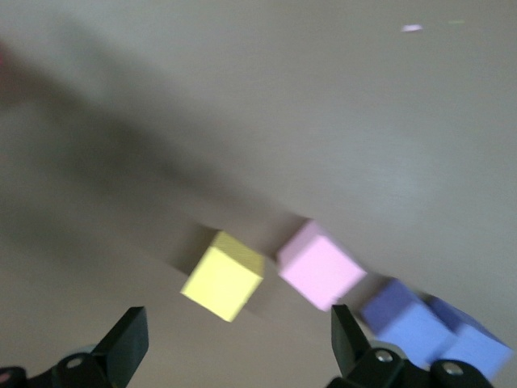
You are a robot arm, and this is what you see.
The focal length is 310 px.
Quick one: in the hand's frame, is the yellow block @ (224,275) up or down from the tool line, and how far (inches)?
Move the gripper 1.6 in down.
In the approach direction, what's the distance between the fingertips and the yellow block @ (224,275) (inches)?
That'd be 6.1 in.
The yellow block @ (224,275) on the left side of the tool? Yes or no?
yes
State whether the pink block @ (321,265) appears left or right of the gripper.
Should be right.
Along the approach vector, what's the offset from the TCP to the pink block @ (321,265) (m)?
About 0.144 m, forward only.
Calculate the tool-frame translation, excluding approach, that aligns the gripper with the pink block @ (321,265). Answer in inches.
It's 2.9 in right and 1.1 in down.
